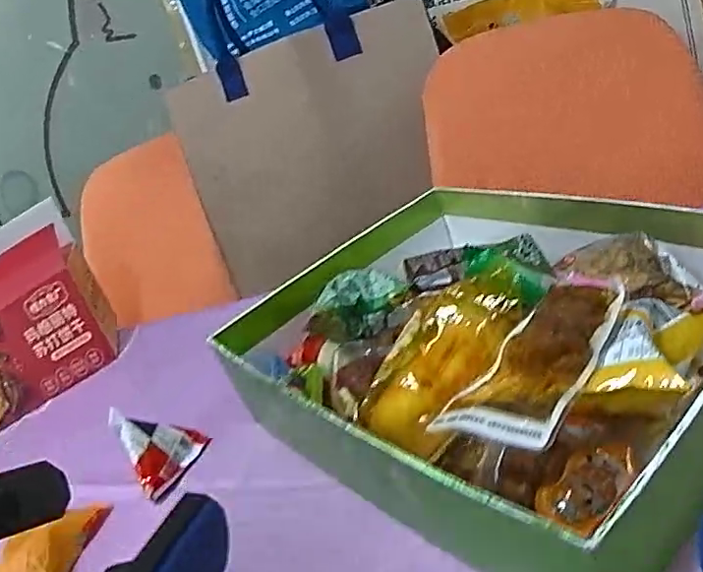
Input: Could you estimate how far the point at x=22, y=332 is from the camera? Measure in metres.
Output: Maybe 0.540 metres.
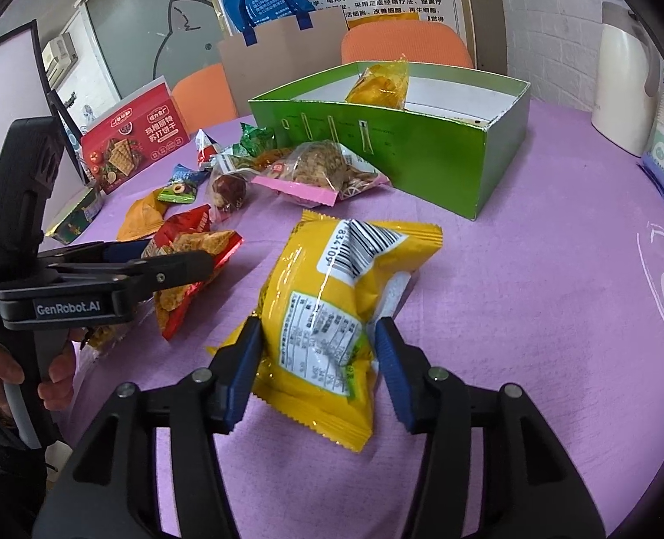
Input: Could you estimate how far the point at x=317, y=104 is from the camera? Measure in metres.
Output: Maybe 0.192 metres.
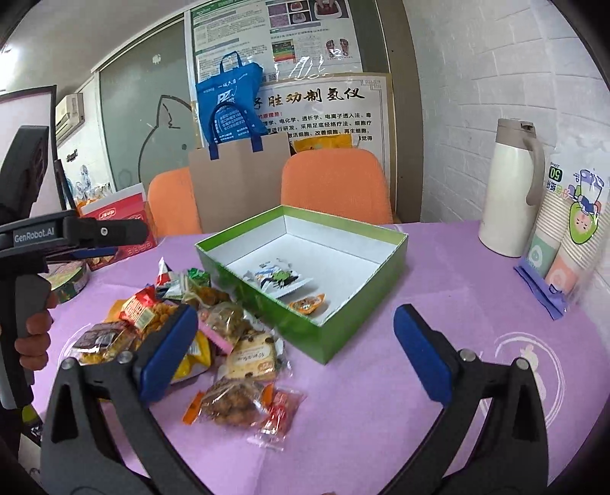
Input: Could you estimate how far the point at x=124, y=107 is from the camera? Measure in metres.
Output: Maybe 1.028 metres.
